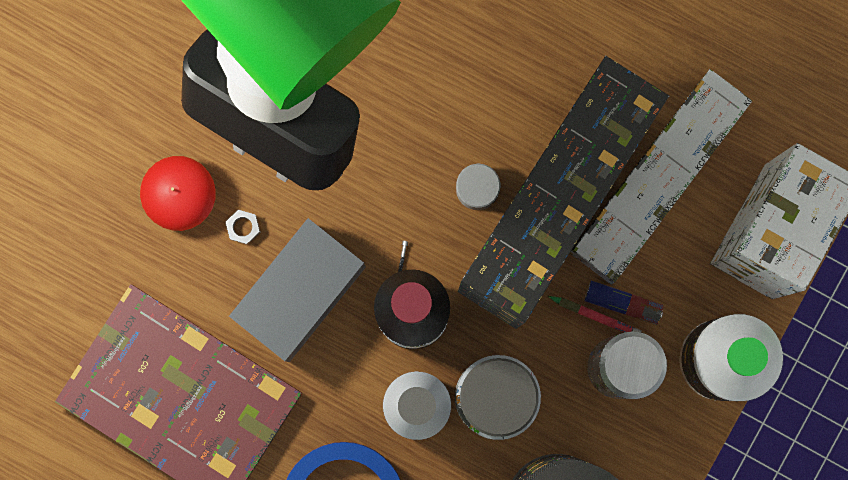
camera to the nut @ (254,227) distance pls 1.80 metres
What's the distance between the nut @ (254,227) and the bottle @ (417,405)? 0.24 metres
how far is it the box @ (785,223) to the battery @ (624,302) 0.19 metres
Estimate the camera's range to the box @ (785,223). 1.65 metres
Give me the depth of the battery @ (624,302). 1.79 metres
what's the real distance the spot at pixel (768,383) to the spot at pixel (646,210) 0.19 metres
